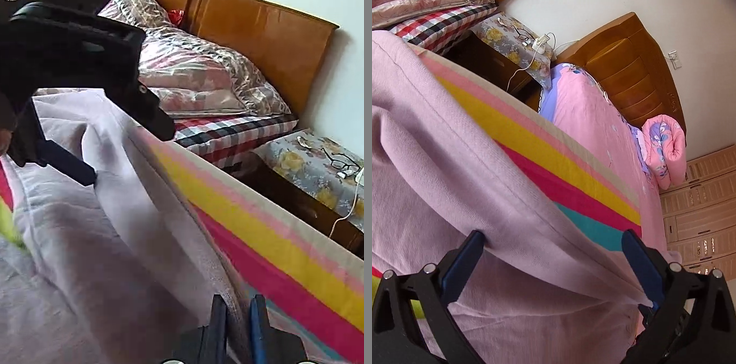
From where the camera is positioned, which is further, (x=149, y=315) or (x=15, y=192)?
(x=15, y=192)

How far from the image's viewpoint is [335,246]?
34.7cm

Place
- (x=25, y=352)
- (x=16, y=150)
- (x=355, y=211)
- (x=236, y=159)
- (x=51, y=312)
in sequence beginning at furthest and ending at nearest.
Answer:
(x=236, y=159)
(x=355, y=211)
(x=16, y=150)
(x=51, y=312)
(x=25, y=352)

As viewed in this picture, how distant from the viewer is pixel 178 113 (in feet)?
3.57

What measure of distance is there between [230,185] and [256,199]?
0.04 m

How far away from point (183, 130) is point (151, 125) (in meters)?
0.82

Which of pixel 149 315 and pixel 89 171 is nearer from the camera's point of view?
pixel 149 315

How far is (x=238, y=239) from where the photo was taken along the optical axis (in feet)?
1.06

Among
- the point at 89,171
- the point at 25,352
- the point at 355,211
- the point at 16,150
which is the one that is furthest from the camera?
the point at 355,211

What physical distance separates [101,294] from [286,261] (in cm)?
18.6

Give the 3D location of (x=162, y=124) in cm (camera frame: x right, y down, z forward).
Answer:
(-1.3, -3.6, 20.5)

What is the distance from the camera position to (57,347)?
0.616 ft

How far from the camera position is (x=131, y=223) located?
21.9 cm

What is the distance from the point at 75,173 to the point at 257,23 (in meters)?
1.43

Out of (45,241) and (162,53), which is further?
(162,53)

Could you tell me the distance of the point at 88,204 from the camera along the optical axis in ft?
0.98

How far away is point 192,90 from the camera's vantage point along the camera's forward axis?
3.916ft

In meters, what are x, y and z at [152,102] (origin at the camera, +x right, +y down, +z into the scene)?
(-0.018, -0.047, 0.194)

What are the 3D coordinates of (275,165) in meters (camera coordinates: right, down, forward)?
(0.320, -0.062, 1.119)

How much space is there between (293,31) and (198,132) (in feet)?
2.40

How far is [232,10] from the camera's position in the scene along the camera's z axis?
1.48 meters

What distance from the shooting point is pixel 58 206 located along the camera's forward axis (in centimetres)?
28.6

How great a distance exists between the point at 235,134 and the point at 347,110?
583mm
